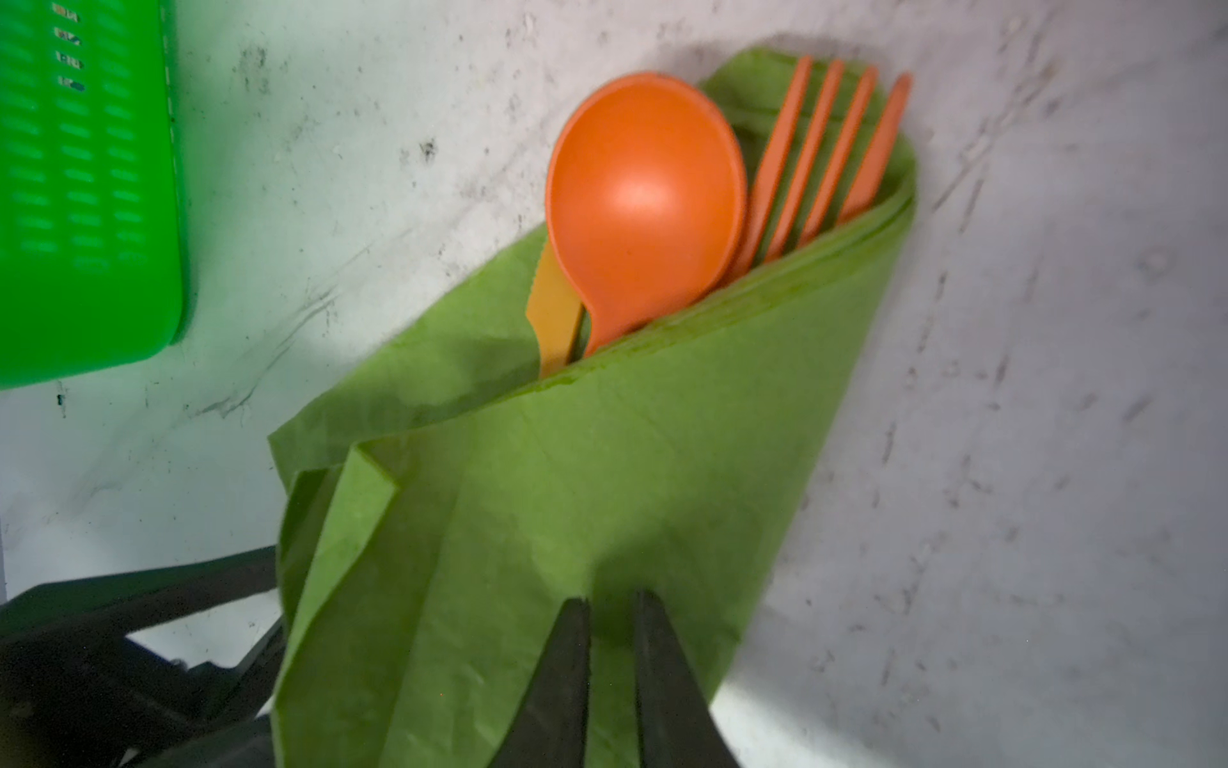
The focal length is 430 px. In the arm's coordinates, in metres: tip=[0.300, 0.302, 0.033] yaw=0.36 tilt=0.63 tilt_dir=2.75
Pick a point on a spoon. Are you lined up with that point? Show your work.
Spoon: at (645, 200)
Spot straight below the gripper: (602, 618)
Offset right in the picture ≈ 0.009 m
Offset up in the picture ≈ 0.082 m
Picture right, in the arm's axes = (cos(yaw), sin(yaw)) = (cos(0.36), sin(0.36)) = (0.936, 0.352)
Picture up, in the arm's axes = (-sin(yaw), cos(yaw)) = (-0.352, 0.936)
Move = offset right · picture right + offset up · picture up = 0.009 · (0.936, 0.352) + 0.082 · (-0.352, 0.936) = (-0.020, 0.080) m
Target = tip + move = (0.300, 0.302) + (-0.020, 0.080) = (0.280, 0.382) m
Length of the move = √((-0.020)² + 0.080²) = 0.082 m
Lined up (within 0.02 m)? 0.082 ≥ 0.02, so no
